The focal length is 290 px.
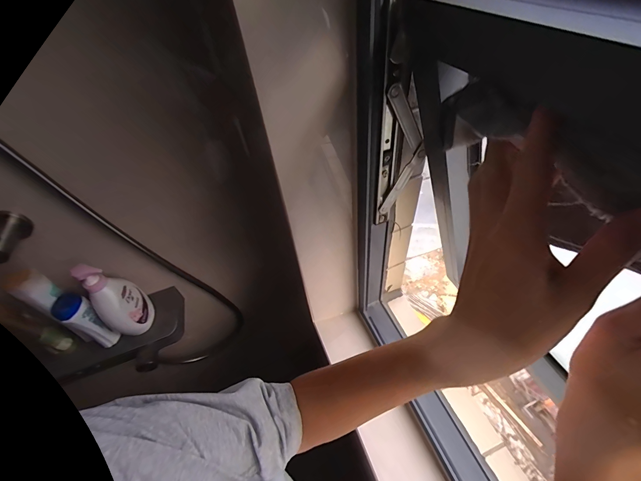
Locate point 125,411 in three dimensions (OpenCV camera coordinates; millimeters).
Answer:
(-173, 151, 257)

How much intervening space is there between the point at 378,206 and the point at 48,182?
512 mm

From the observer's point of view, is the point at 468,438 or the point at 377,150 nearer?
the point at 377,150

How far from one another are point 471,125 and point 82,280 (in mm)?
665

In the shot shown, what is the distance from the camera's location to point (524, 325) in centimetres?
17.2

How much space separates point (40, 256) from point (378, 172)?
0.671 m

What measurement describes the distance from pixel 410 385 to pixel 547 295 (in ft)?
0.413

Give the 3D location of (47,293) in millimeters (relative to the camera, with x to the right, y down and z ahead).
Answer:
(-517, 100, 546)

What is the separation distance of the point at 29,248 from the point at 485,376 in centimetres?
76.8

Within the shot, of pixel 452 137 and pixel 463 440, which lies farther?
pixel 463 440

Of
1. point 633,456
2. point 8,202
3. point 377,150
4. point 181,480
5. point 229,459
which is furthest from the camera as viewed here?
point 8,202

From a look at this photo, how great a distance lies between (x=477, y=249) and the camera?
20.9 cm

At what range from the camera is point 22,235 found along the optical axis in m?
0.537

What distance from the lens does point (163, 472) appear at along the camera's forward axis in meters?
0.233

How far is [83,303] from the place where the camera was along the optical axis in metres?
0.580

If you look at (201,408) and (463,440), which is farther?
(463,440)

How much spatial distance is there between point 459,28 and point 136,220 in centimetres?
59.8

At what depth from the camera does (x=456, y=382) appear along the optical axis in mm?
209

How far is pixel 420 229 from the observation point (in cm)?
63.0

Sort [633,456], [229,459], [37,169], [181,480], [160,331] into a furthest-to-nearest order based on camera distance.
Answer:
1. [160,331]
2. [37,169]
3. [229,459]
4. [181,480]
5. [633,456]

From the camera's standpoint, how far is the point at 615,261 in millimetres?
156

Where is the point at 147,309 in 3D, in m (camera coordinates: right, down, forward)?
(-0.398, 0.159, 0.664)

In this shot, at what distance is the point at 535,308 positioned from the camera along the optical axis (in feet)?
0.551
